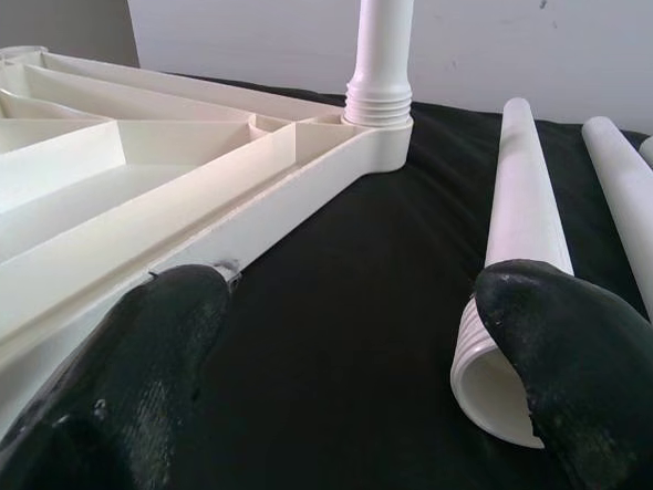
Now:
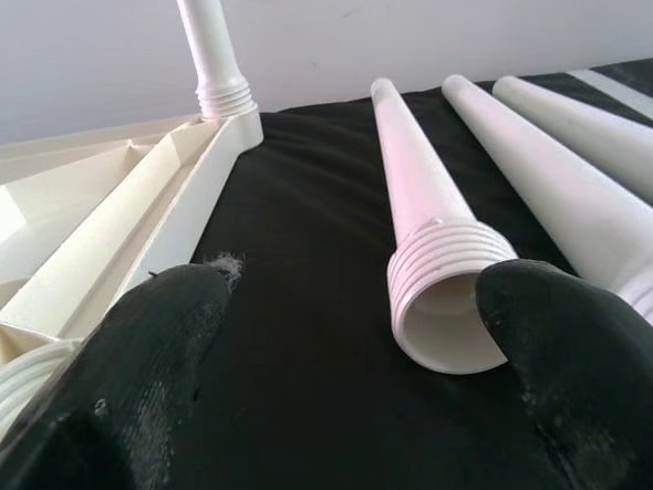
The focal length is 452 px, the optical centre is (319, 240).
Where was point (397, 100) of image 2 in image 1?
[530, 126]
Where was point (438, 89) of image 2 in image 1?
[579, 126]
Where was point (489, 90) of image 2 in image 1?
[638, 143]
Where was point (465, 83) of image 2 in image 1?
[610, 128]
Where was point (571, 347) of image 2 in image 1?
on the gripper
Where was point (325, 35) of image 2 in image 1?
[477, 37]
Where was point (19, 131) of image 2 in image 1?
[161, 48]
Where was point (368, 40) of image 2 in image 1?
[519, 54]
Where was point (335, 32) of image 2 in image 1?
[488, 37]
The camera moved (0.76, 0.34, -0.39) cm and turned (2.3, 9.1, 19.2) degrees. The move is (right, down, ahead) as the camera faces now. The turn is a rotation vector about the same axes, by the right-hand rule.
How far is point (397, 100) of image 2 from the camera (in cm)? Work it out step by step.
Same point in image 1: (530, 126)
Lens distortion: small
Corrected for the turn = (530, 126) rotated by (-2.3, -9.1, -19.2) degrees = (405, 103)
Disparity in x = 405 - 397 = 8 px, too small to triangulate
Depth by eye ≈ 42.3 cm
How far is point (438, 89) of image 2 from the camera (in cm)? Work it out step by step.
Same point in image 1: (579, 126)
Lens distortion: small
Corrected for the turn = (579, 126) rotated by (-2.3, -9.1, -19.2) degrees = (446, 90)
Disparity in x = 446 - 438 = 8 px, too small to triangulate
Depth by eye ≈ 52.6 cm
